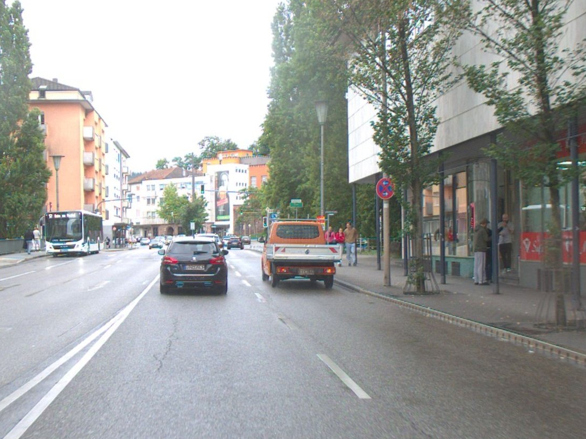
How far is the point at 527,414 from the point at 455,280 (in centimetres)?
1868

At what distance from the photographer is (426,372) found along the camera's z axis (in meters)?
10.0

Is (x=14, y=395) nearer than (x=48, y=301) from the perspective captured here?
Yes

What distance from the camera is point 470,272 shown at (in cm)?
2758

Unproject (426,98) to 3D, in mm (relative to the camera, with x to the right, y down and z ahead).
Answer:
(3472, -3030, 22721)

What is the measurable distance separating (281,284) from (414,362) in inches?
548

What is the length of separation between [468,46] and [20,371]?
15.7 metres

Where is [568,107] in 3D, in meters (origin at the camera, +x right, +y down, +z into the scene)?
(4.64, -1.79, 14.76)

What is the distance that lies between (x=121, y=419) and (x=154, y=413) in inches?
13.7

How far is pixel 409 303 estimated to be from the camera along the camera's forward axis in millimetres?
19430

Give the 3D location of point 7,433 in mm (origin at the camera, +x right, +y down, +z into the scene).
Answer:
(-2283, 1632, 6700)

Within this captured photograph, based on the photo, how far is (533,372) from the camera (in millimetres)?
10123

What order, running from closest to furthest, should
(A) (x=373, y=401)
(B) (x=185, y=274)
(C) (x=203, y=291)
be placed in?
(A) (x=373, y=401), (B) (x=185, y=274), (C) (x=203, y=291)

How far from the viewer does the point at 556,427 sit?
7.23m

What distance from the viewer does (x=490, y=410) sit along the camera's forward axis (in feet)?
25.9

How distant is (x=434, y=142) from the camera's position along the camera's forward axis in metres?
21.3

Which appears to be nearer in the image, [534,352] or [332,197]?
[534,352]

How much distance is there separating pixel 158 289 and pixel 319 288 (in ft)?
15.7

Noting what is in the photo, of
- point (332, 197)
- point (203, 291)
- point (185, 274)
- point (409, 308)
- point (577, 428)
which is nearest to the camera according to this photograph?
point (577, 428)

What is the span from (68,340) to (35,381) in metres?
3.64

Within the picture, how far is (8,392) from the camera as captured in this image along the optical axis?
847 cm

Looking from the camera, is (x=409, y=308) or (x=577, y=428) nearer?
(x=577, y=428)

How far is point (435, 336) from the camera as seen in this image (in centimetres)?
1348
